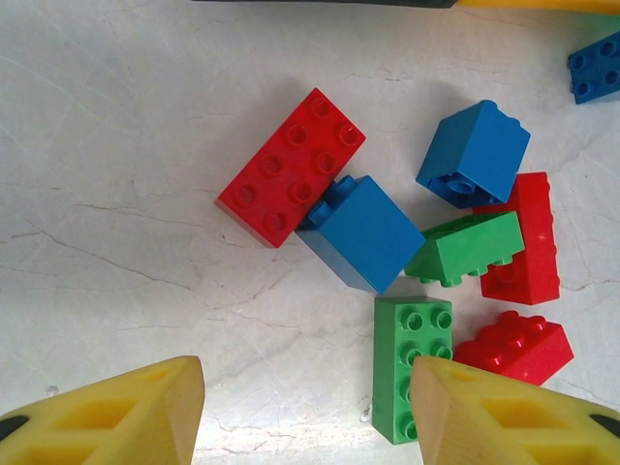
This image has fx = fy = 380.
<question>Reading the camera's view from left to right, is the gripper reached after the long green brick seen at (459,247)?</question>
<answer>no</answer>
<question>If pixels are streamed from the bottom row upward, does the long green brick seen at (459,247) arrive after the small blue studded plastic brick seen at (472,162)?</question>
<answer>no</answer>
<question>Would at least one of these be false in the camera view: 'the small blue studded plastic brick seen at (472,162) is left of the gripper', 'the gripper is right of the small blue studded plastic brick seen at (472,162)'?</question>
<answer>yes</answer>
